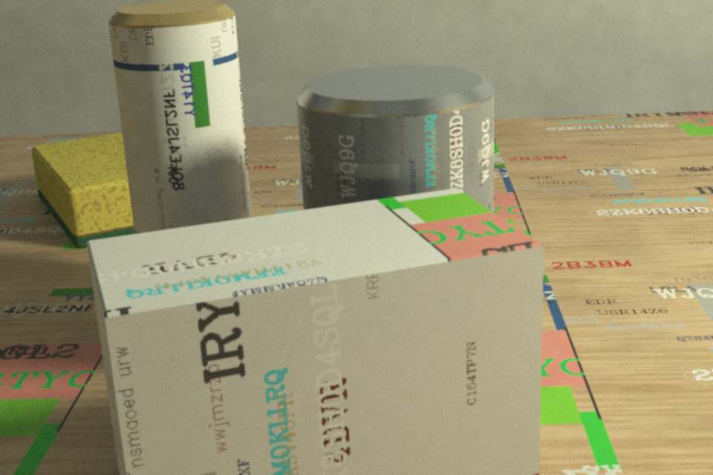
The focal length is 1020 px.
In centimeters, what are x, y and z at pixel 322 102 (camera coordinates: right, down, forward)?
(-1.2, -4.8, 36.3)

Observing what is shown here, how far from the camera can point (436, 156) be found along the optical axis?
14.08 inches

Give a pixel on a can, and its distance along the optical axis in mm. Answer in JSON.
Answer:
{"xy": [180, 113], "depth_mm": 423}

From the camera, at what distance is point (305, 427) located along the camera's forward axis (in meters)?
0.29

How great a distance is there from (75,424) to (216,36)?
165 millimetres

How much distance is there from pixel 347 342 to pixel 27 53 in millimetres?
794

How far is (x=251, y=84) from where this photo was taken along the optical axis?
99.0 centimetres

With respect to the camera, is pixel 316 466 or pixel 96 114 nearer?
pixel 316 466

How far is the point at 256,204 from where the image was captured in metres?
0.61

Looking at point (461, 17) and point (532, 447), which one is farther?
point (461, 17)

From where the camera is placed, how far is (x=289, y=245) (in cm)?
30.6

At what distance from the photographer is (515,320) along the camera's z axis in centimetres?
30.4

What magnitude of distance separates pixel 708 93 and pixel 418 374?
2.532ft

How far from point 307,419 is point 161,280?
57 millimetres

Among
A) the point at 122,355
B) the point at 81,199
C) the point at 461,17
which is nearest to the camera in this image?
the point at 122,355

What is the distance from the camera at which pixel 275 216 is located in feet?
1.09

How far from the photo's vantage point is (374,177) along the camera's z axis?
1.177ft

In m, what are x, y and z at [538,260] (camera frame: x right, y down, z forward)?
(0.053, 0.007, 0.300)
